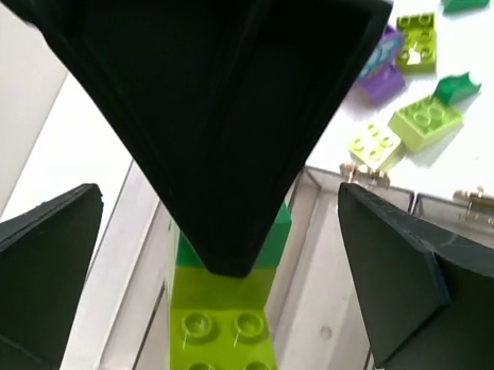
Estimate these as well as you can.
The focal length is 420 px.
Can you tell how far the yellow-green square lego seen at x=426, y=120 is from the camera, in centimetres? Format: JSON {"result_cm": 32.2}
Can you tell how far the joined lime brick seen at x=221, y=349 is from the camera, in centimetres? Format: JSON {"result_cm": 11.9}
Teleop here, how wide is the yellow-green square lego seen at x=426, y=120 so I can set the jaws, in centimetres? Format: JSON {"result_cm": 3.6}
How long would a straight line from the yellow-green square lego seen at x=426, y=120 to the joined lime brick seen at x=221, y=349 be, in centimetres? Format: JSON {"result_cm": 26.6}
